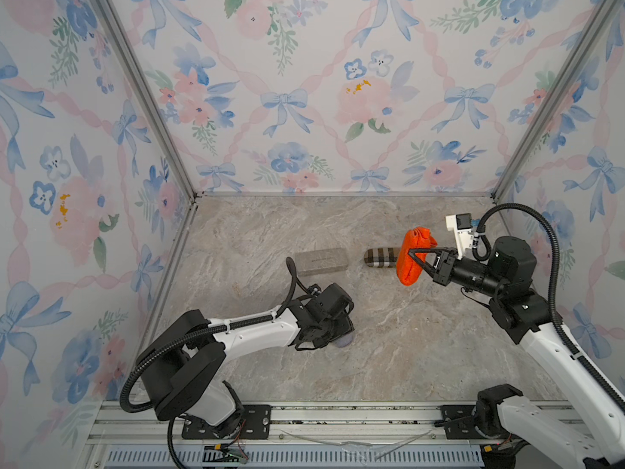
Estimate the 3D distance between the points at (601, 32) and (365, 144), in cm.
65.9
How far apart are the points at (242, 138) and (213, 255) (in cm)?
40.3
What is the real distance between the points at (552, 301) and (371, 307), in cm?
50.8
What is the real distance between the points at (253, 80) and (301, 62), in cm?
15.1
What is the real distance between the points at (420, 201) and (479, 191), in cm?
26.0
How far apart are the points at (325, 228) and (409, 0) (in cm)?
69.1
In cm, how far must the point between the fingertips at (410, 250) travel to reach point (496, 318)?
21.3
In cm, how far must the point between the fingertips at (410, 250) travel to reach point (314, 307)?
24.3
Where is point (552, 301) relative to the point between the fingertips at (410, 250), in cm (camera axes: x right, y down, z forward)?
17.5, 6.7, -19.7
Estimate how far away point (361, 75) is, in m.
0.93
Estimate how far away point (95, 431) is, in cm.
74.6
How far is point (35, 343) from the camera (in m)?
0.59
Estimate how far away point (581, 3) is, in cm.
78.7
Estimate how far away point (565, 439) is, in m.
0.51
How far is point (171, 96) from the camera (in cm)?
96.4
